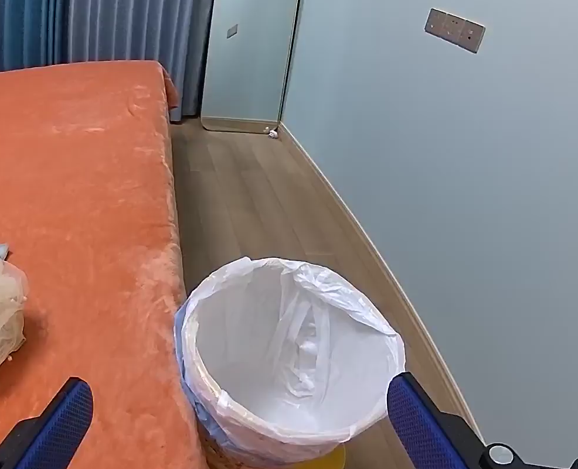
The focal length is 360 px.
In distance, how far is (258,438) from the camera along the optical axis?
309 millimetres

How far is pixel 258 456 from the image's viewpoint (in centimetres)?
34.3

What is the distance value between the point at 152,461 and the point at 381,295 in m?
1.111

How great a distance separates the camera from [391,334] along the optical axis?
1.383 feet

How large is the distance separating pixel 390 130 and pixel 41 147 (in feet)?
3.660

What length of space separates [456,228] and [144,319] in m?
0.913

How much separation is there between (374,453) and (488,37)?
117.3 centimetres

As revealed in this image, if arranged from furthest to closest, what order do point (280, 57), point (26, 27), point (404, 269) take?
point (280, 57) → point (26, 27) → point (404, 269)

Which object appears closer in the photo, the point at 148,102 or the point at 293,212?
the point at 148,102

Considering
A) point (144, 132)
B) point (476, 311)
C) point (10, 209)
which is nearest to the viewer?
point (10, 209)

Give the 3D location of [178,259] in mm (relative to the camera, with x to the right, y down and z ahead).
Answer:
(-164, 35, 525)

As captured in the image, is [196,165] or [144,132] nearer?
[144,132]

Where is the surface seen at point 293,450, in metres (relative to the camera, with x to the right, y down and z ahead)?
(0.010, 0.213, 0.317)

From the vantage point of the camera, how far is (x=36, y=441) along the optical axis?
0.062m

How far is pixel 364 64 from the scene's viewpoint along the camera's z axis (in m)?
1.385

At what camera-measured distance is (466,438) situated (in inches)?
2.95

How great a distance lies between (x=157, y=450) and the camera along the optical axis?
0.273m

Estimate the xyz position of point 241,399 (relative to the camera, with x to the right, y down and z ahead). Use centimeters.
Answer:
(-6.4, 23.6, 48.0)

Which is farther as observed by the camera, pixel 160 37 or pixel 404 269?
pixel 160 37

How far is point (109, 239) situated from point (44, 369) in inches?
8.85

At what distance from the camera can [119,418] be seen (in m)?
0.284

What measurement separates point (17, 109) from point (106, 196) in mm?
621

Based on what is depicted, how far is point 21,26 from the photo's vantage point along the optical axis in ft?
4.414
